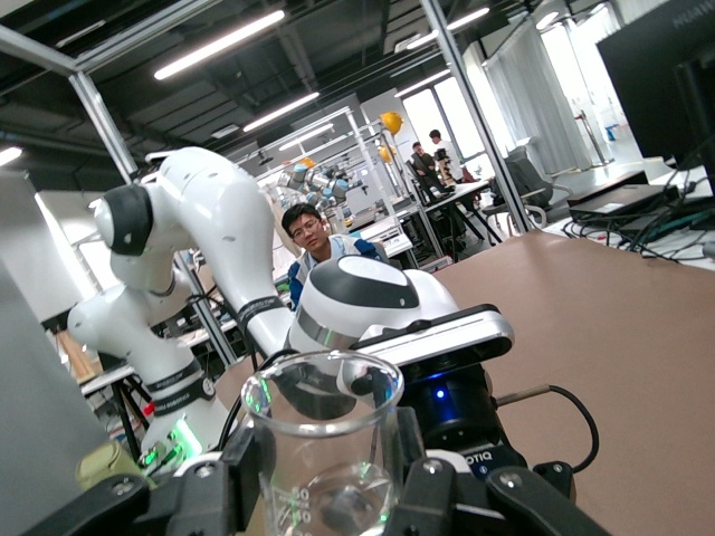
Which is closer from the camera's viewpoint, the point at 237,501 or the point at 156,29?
the point at 237,501

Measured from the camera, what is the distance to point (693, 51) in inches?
32.44

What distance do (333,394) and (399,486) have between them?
42 mm

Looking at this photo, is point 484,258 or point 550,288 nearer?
point 550,288

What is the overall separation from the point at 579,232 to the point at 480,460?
44.92 inches

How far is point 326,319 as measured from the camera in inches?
16.81

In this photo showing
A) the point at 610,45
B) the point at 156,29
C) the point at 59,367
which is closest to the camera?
the point at 610,45

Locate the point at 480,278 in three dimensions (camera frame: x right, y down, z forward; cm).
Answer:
(34.1, 2.5, 122.2)

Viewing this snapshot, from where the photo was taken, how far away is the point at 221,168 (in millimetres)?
609

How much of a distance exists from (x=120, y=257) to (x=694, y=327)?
879 mm

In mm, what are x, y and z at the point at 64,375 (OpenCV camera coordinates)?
(-1129, 405, 1634)

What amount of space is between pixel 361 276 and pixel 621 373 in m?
0.384

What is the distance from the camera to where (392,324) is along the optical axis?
413 mm

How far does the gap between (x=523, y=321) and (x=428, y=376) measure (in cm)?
62.2

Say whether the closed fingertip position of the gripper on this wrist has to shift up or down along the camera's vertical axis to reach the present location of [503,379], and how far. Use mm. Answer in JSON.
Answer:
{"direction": "down", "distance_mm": 112}

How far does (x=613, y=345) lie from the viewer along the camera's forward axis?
0.629m

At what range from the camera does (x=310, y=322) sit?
0.445 meters

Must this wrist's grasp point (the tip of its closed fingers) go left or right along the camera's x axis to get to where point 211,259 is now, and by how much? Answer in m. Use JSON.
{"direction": "left", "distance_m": 0.189}

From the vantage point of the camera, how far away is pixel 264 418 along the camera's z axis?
0.421ft

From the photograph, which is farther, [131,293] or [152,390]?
[152,390]

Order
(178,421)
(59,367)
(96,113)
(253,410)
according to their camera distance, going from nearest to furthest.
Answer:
(253,410)
(178,421)
(96,113)
(59,367)

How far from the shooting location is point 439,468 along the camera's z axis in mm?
114

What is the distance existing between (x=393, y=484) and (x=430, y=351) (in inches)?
6.00

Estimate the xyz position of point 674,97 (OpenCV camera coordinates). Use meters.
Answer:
(0.653, -0.358, 0.890)

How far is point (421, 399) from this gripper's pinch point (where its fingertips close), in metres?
0.127

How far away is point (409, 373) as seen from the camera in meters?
0.286

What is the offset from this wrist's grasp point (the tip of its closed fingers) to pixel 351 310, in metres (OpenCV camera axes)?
(0.002, -0.020, 0.254)
